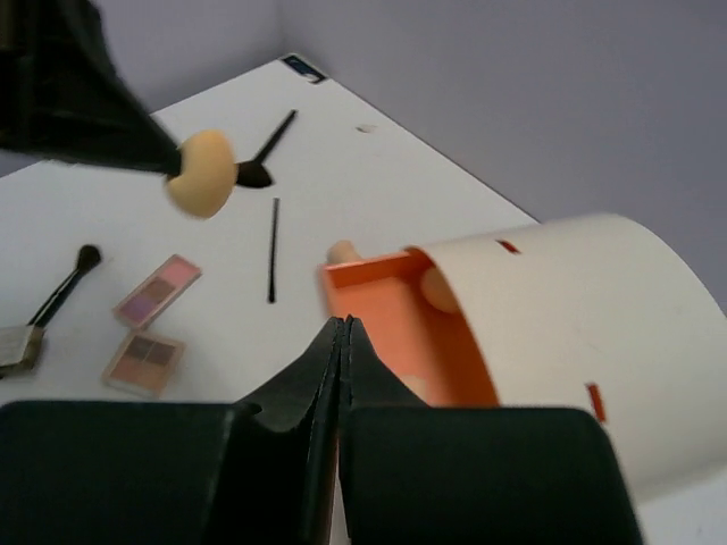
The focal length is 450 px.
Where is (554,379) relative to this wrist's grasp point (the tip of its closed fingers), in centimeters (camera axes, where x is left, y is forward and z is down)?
(-11.3, 9.9, 4.0)

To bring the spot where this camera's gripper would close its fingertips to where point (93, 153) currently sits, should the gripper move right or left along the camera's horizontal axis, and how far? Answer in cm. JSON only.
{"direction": "left", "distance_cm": 14.6}

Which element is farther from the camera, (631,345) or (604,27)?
(604,27)

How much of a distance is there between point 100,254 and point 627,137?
0.659 m

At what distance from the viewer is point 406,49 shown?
66.4 centimetres

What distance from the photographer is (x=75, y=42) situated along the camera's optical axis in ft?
0.759

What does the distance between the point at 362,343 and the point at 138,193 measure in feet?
2.110

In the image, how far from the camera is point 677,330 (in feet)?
0.879

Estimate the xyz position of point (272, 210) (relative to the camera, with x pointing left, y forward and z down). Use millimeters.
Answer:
(133, 643, -99)

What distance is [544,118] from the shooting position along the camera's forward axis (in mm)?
555

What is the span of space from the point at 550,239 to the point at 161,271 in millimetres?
469

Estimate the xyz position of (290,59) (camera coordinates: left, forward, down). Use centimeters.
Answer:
(14.5, 87.1, -43.3)

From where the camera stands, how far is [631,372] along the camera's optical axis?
0.256 metres

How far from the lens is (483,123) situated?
63.0 cm

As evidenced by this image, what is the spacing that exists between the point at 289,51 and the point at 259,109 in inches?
8.29

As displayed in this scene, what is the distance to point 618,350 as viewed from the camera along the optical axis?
0.851 ft

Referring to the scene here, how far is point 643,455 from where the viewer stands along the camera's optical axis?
0.843ft

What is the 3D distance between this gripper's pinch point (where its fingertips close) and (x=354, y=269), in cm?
19.6

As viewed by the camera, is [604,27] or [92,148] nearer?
[92,148]

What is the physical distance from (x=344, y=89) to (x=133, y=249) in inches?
18.64

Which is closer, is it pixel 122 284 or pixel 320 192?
pixel 122 284

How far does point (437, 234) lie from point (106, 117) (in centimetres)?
45.8

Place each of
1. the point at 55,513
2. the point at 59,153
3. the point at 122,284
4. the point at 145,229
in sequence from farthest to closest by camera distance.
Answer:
the point at 145,229 → the point at 122,284 → the point at 59,153 → the point at 55,513

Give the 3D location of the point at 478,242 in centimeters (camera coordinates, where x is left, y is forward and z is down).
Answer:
(-8.3, 32.0, -2.6)

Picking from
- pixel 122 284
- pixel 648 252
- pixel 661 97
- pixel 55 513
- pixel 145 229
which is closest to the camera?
pixel 55 513

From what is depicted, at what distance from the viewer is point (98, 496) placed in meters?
0.030

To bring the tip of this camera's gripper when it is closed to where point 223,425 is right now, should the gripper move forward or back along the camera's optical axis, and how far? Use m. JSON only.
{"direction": "back", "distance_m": 0.114}
